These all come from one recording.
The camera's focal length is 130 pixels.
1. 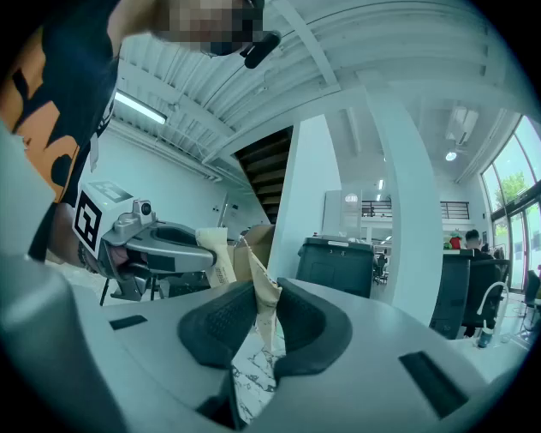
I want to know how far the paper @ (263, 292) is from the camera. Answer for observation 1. 0.10 m.
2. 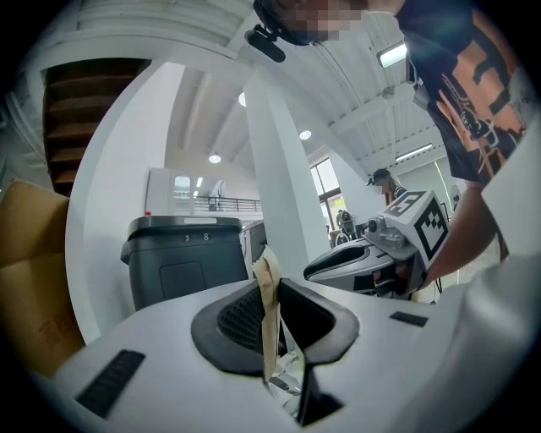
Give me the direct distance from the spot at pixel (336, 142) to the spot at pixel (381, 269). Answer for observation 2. 2.62 m.
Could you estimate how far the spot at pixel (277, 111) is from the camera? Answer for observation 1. 1.24 m.
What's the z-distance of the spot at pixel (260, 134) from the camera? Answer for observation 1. 1.63 m.
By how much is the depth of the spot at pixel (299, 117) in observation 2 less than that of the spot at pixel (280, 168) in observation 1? 0.77 m.
